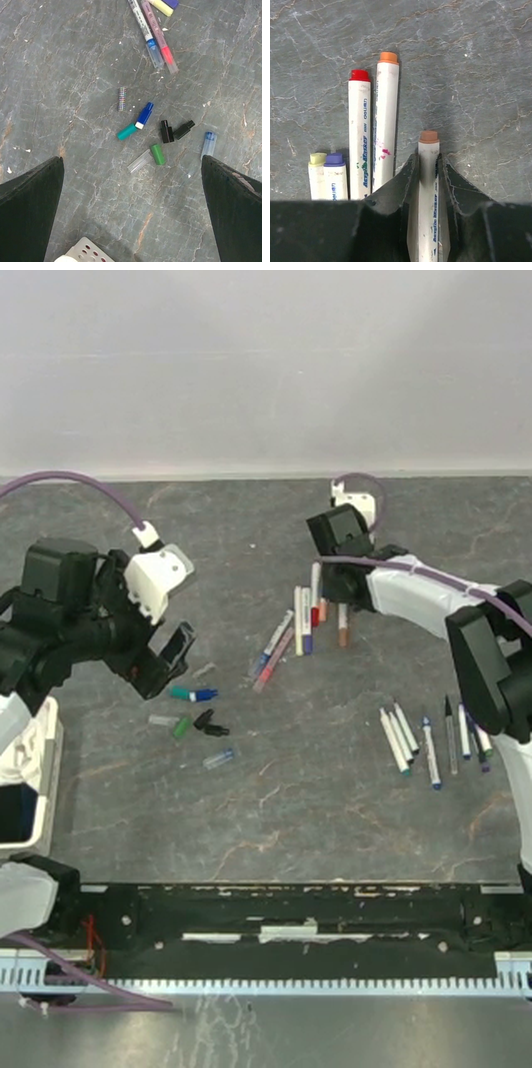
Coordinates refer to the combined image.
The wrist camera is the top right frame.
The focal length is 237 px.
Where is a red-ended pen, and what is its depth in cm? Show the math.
Position in the image: (359, 136)
Edge pixels: (349, 134), (370, 134)
Apparent size = 370 − 349 = 21 px
Actual size ≈ 1.3 cm
Depth = focal length × actual size / apparent size = 237 × 1.3 / 21 = 14.7 cm
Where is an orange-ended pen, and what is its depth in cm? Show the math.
Position in the image: (386, 114)
Edge pixels: (375, 121), (396, 122)
Apparent size = √((396 − 375)² + (122 − 121)²) = 21 px
Actual size ≈ 1.3 cm
Depth = focal length × actual size / apparent size = 237 × 1.3 / 21 = 14.7 cm
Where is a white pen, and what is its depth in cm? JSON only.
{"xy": [429, 201], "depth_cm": 14.0}
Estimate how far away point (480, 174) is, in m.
0.157
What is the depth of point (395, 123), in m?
0.148
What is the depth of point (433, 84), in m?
0.150
